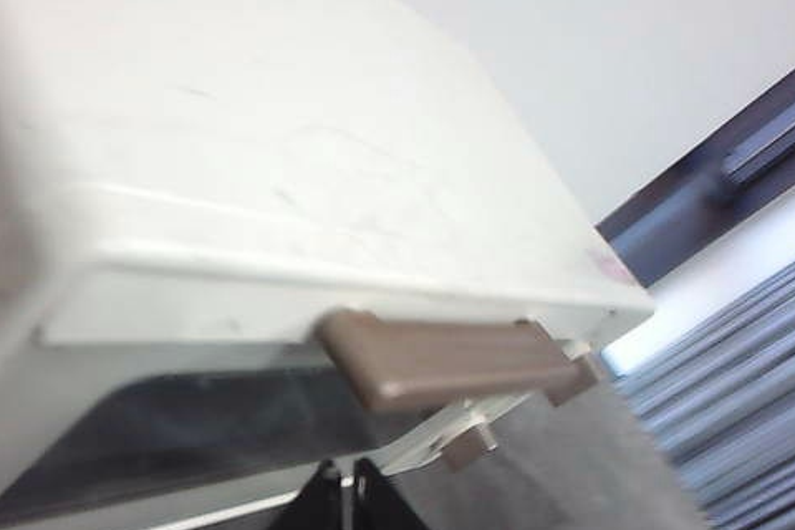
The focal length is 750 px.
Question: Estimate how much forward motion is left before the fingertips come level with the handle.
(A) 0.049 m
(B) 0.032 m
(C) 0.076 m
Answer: C

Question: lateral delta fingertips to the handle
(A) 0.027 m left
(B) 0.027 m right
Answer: B

